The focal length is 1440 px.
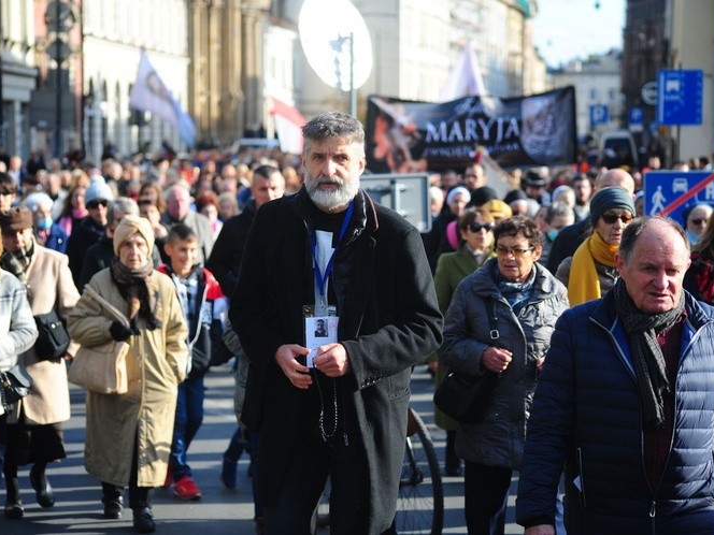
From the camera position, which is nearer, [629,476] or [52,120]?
[629,476]

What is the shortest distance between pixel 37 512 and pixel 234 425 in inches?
125

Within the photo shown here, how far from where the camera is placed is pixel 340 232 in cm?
525

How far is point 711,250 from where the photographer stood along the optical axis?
24.0ft

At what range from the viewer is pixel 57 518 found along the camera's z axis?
8.77 metres

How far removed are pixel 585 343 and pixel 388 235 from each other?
884 millimetres

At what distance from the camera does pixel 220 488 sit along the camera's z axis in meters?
9.61

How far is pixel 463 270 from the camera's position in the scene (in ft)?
31.6

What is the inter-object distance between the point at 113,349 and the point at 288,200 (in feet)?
10.9

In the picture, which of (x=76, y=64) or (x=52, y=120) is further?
(x=76, y=64)

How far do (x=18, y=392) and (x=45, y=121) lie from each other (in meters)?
32.0

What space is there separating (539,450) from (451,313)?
2245 mm

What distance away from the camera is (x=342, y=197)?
5.18 m

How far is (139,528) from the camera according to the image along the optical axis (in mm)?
8395

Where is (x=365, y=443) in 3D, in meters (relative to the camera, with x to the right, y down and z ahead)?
(0.03, 0.62, 5.13)

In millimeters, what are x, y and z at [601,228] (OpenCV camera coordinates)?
(1295, -208, 7641)

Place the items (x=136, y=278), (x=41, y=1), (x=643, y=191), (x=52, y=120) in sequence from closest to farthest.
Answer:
(x=136, y=278) < (x=643, y=191) < (x=52, y=120) < (x=41, y=1)

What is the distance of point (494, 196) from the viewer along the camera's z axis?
1296cm

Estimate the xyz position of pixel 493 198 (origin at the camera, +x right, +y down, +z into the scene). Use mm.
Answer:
(1215, -620, 12886)

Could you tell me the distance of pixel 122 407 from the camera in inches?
334

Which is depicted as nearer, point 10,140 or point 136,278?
point 136,278

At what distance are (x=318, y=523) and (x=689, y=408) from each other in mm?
3897

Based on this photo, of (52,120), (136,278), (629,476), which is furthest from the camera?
(52,120)
